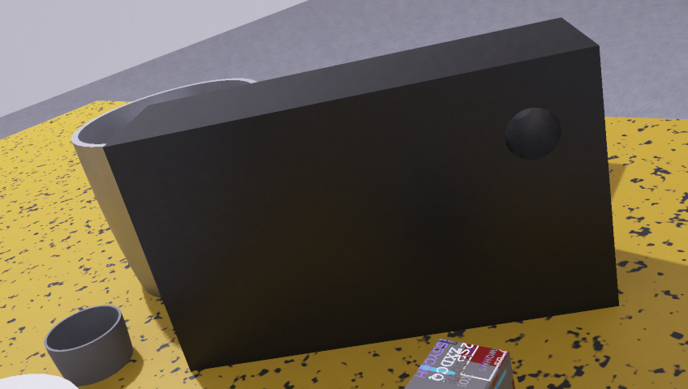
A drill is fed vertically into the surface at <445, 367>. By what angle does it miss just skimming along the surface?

~90°

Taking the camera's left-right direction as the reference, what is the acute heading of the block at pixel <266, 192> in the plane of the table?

~3°

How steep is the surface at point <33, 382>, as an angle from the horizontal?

~0°

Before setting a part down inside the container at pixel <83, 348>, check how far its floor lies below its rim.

~1.8cm

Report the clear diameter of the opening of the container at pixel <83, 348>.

~3.7cm

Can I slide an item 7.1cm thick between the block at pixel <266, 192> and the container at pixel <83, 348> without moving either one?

No

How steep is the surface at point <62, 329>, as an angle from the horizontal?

~88°

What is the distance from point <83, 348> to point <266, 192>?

~12.8cm

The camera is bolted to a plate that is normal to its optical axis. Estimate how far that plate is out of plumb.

~23°

